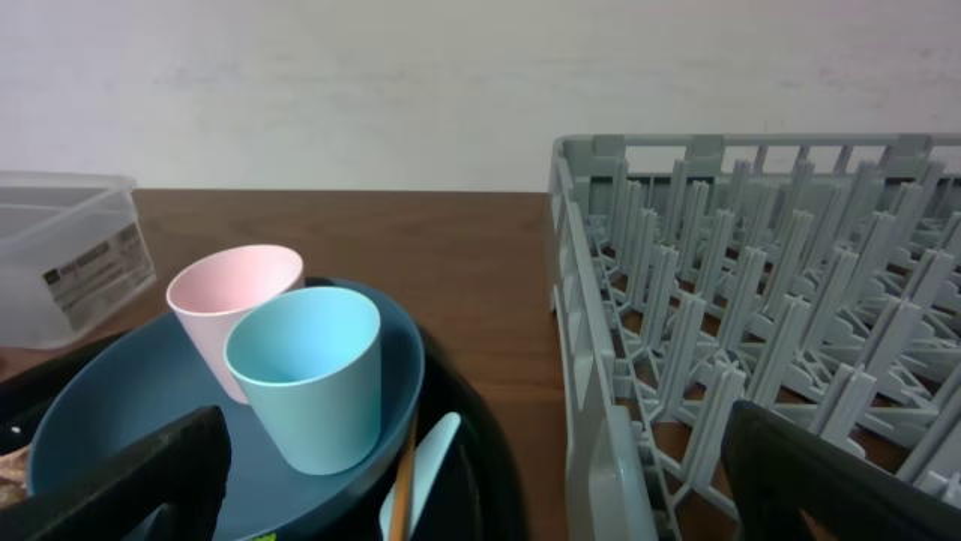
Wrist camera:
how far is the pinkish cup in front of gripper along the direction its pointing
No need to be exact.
207mm
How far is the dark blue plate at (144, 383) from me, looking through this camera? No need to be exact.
299mm
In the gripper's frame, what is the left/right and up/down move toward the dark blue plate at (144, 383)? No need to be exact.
left by 206mm, down by 118mm
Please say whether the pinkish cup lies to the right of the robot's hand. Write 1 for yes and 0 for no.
0
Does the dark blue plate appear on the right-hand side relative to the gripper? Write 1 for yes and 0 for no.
0
